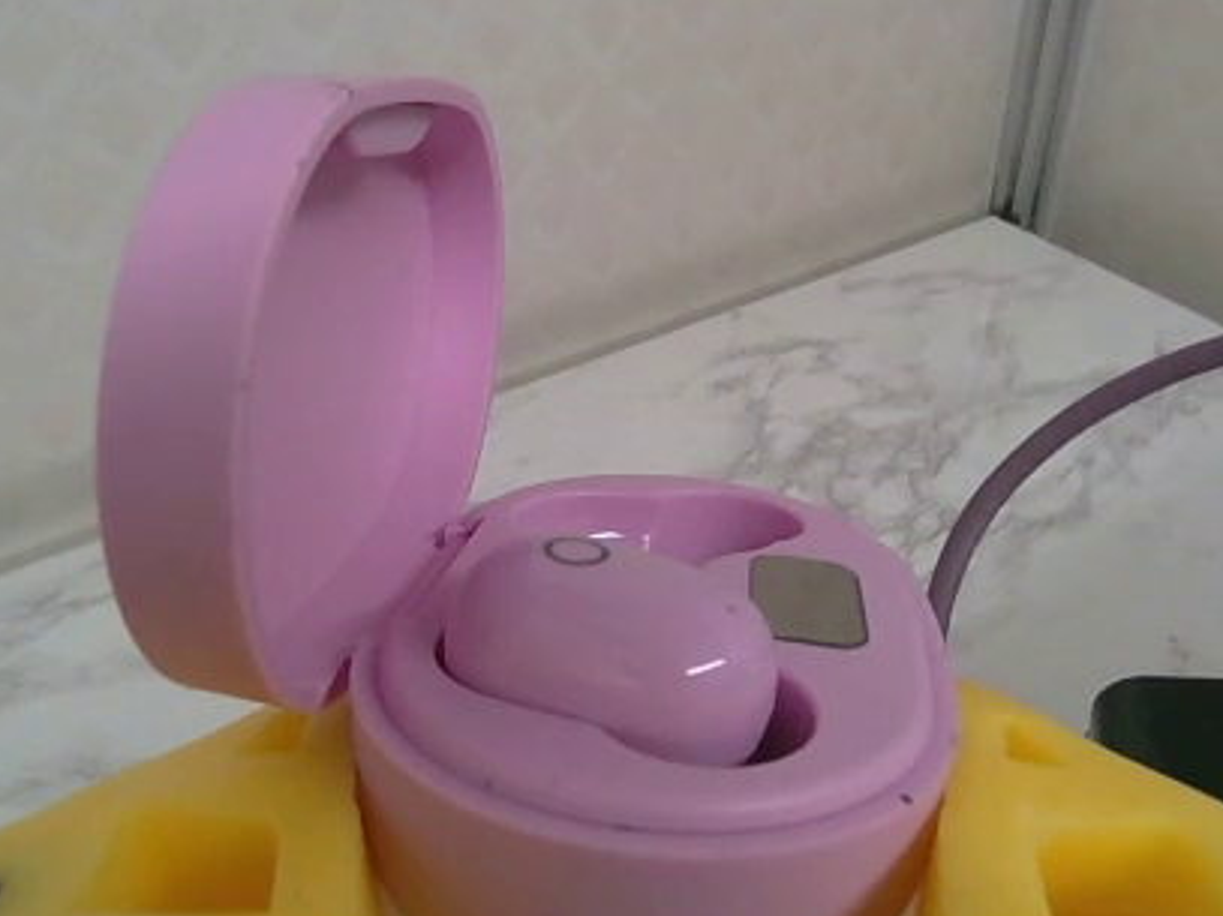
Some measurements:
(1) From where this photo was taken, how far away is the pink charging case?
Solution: Approximately 8.4 cm.
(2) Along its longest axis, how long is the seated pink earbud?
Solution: I make the seated pink earbud about 2.1 cm.
